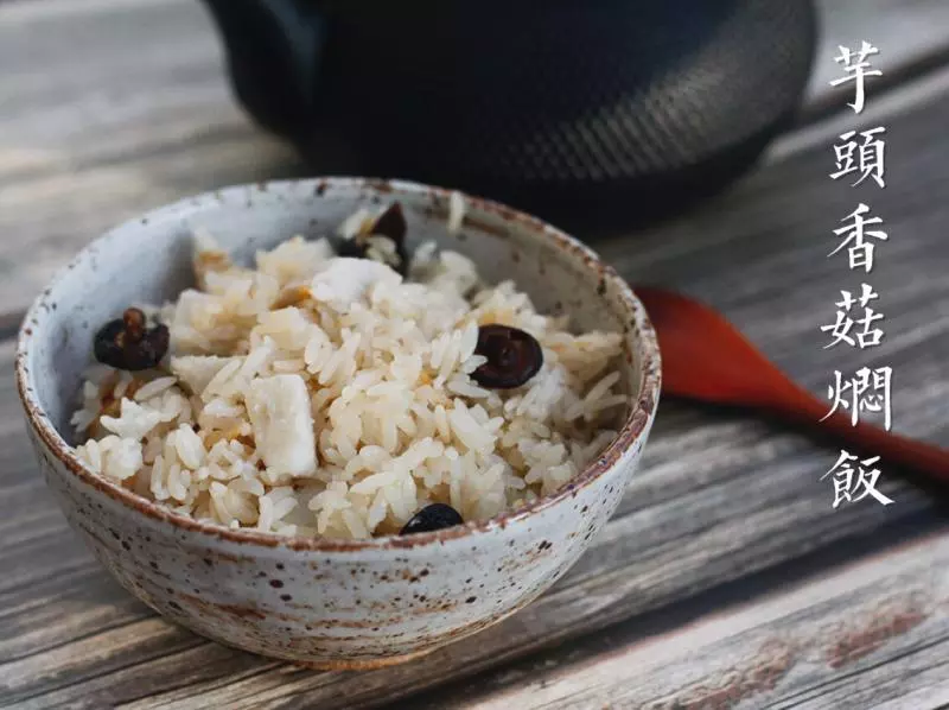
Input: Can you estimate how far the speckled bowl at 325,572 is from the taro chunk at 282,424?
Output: Looks like 3.6 centimeters.
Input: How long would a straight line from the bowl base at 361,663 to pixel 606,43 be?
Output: I get 18.1 centimeters.
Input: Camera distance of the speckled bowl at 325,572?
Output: Depth: 28.2 centimeters.
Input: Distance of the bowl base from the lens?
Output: The depth is 32.2 centimeters.
